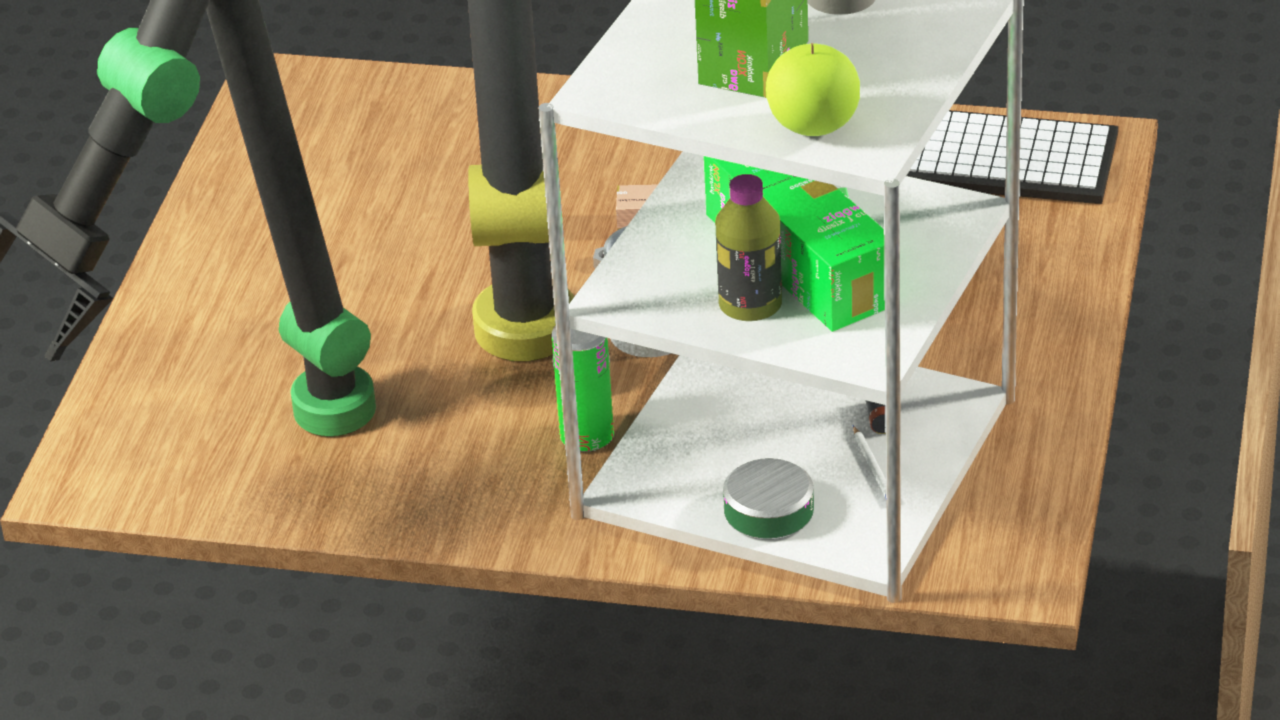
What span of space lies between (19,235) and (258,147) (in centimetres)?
24.4

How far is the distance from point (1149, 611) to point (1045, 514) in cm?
90.3

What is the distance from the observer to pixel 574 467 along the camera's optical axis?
11.226 feet

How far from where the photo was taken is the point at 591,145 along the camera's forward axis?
394.6cm

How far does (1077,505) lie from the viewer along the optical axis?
3.444m

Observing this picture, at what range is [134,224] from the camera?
5007 mm

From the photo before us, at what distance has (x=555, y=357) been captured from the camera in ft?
11.422

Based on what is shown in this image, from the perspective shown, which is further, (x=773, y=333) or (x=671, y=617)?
(x=671, y=617)

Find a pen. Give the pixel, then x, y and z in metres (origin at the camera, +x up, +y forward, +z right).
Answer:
(870, 459), at (-0.095, 3.476, 0.220)

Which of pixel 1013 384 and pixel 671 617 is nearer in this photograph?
pixel 1013 384

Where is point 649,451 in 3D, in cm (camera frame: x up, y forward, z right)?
(-8.8, 351.4, 0.9)

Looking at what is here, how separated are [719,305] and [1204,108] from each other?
1953 mm

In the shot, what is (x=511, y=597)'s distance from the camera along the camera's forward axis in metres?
4.372

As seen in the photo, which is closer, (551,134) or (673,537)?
(551,134)

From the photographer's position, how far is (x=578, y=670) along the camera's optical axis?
4267 mm

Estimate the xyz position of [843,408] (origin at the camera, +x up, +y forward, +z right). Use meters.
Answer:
(-0.047, 3.551, 0.199)

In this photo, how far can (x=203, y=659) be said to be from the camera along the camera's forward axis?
4313 millimetres

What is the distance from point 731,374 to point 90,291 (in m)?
0.694
